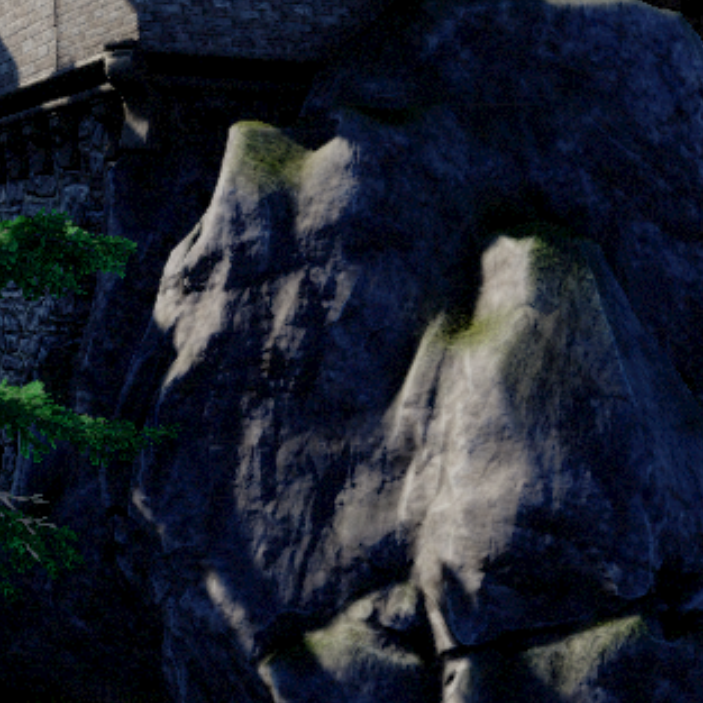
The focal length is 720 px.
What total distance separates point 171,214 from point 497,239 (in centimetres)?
498

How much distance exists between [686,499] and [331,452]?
3712 millimetres

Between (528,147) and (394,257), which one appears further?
(528,147)

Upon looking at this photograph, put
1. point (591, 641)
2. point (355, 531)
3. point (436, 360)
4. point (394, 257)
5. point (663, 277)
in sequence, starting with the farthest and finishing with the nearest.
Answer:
point (663, 277) → point (394, 257) → point (436, 360) → point (355, 531) → point (591, 641)

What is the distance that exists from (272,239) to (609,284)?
3901mm

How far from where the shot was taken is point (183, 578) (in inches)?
302

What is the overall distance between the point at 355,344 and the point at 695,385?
4.44 meters

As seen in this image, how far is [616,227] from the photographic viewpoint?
377 inches

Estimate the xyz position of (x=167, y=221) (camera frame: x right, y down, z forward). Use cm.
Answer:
(-260, -179, 1080)

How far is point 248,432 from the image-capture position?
7.93 m

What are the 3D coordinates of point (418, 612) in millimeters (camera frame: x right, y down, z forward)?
(684, 2610, 6859)

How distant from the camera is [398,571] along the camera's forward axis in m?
7.11

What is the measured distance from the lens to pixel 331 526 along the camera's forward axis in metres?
7.35

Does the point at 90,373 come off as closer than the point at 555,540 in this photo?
No

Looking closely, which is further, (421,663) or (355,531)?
(355,531)

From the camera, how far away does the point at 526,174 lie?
372 inches

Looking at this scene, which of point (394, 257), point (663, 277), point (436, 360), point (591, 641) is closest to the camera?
point (591, 641)

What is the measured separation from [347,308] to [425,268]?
3.47 ft

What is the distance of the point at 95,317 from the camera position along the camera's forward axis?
1047 cm

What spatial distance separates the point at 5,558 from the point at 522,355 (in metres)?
7.32

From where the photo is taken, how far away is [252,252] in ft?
28.4

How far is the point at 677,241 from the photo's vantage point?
9772 mm

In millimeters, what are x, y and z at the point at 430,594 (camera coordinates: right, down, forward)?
(791, 2419, 6835)
